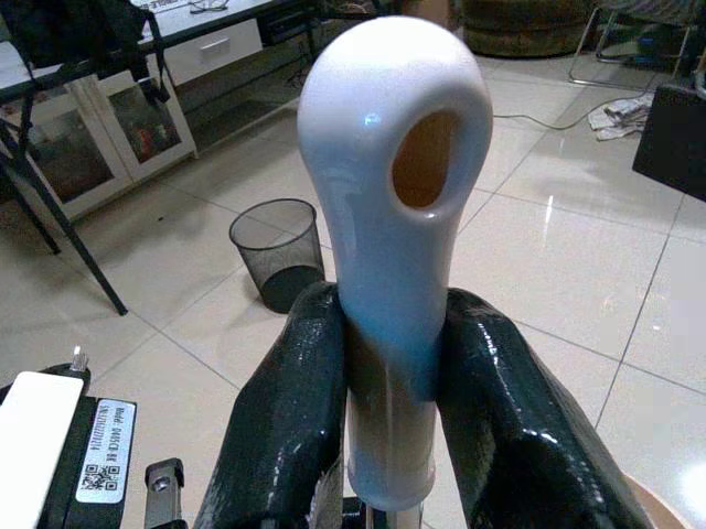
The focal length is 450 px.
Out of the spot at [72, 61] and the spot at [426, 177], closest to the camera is the spot at [426, 177].
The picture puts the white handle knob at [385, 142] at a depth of 0.061 m.
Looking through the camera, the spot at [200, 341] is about 1.204 m away.
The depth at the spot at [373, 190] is 0.063 m.
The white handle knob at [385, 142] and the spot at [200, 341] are 1.237 m apart.
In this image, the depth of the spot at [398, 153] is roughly 0.064 m.
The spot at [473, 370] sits 0.072 m from the camera.
